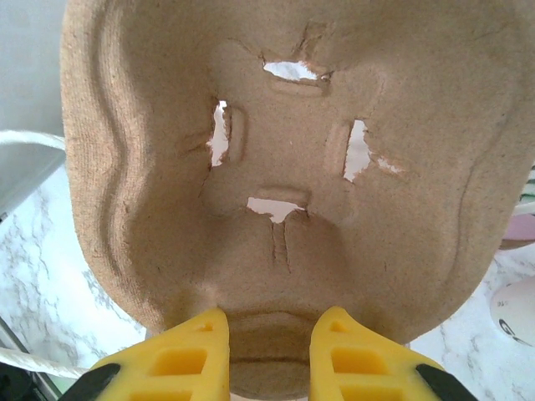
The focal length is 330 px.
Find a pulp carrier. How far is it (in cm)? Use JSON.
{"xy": [283, 167], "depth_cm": 11.2}
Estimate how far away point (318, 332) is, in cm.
7.7
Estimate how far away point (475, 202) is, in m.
0.08
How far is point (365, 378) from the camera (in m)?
0.06
